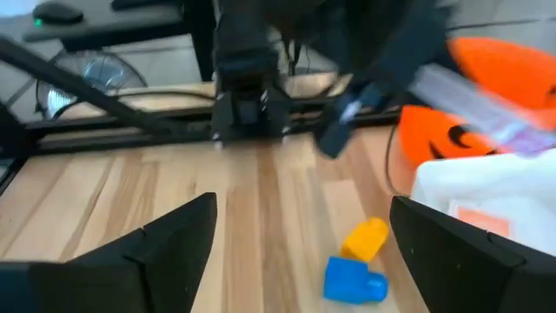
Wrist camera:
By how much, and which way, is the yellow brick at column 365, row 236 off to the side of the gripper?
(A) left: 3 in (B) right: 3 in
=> (B)
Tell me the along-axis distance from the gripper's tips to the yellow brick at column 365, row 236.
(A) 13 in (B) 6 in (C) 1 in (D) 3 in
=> (B)
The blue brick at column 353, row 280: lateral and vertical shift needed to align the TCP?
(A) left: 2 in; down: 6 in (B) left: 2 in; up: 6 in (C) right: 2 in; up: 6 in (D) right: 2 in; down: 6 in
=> (D)
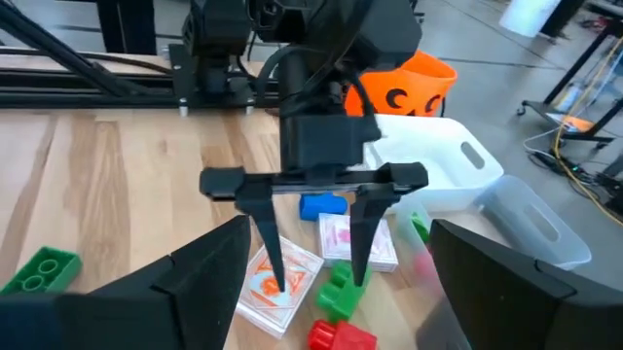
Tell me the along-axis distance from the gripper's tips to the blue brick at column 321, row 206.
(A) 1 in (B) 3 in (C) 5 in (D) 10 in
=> (D)
